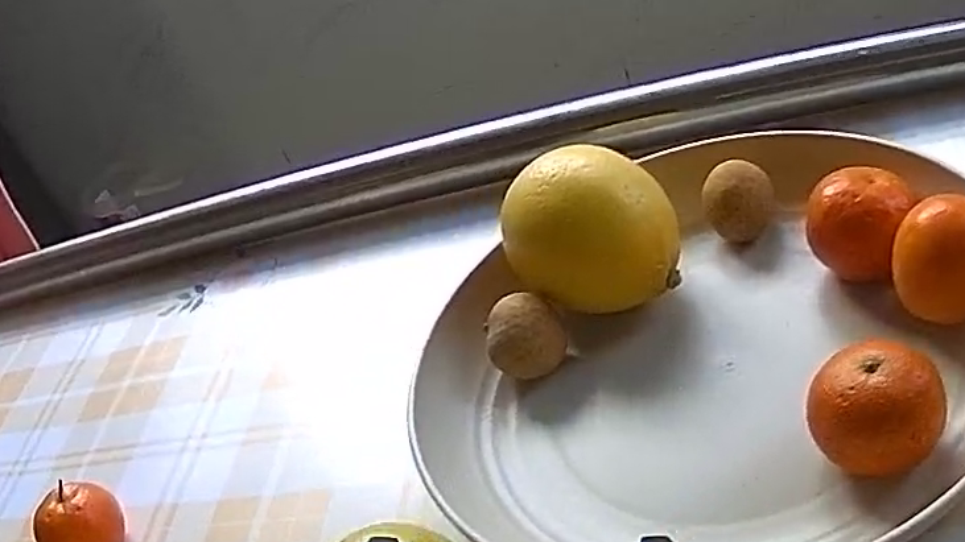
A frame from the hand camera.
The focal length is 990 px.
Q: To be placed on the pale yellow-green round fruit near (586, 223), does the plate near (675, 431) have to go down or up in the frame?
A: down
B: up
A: B
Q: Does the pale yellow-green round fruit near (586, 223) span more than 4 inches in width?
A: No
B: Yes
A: A
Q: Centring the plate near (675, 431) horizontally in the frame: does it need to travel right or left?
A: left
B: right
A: A
